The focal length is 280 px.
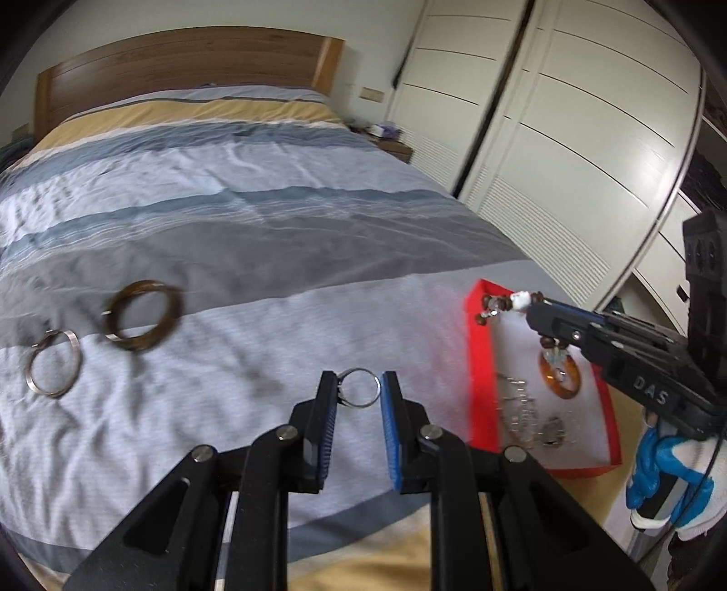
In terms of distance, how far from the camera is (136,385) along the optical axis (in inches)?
5.91

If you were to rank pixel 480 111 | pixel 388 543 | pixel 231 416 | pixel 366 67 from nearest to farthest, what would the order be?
pixel 388 543
pixel 231 416
pixel 480 111
pixel 366 67

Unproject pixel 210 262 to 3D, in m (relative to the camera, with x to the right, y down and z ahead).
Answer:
(-0.152, -0.044, 0.253)

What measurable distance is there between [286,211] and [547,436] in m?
0.418

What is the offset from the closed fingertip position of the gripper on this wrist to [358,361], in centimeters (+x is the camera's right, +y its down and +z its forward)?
(-0.1, 0.9, 8.9)

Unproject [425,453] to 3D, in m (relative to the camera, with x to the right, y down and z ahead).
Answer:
(0.020, 0.044, 0.073)

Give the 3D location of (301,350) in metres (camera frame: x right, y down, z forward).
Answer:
(-0.045, 0.034, 0.213)

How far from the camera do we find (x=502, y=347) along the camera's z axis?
27.8 cm

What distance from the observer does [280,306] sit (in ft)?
0.774

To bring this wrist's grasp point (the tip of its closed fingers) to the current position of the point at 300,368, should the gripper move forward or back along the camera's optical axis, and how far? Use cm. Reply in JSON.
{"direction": "forward", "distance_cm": 7.1}

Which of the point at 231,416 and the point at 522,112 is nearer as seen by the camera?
the point at 231,416

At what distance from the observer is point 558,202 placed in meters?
0.874

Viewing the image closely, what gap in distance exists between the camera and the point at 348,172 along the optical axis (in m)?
0.569

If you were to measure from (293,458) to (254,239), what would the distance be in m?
0.277

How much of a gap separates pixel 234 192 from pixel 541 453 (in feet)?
1.690

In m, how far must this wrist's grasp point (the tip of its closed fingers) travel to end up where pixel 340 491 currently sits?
0.083

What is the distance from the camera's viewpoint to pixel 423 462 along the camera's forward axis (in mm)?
70

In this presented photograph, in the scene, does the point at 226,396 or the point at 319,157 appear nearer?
the point at 226,396

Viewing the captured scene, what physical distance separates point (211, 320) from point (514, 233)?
126.9 centimetres

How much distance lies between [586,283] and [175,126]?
1.620 meters

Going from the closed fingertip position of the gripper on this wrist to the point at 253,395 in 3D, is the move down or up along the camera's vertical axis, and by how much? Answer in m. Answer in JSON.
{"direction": "down", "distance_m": 0.027}

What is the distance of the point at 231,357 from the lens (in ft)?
0.626

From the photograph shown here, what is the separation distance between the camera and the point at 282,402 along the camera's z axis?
0.179 meters

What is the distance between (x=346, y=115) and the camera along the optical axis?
4.962ft

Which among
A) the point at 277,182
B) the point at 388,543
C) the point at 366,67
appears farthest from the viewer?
the point at 366,67

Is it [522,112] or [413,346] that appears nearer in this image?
[413,346]

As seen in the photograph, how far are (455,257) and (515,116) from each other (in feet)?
3.689
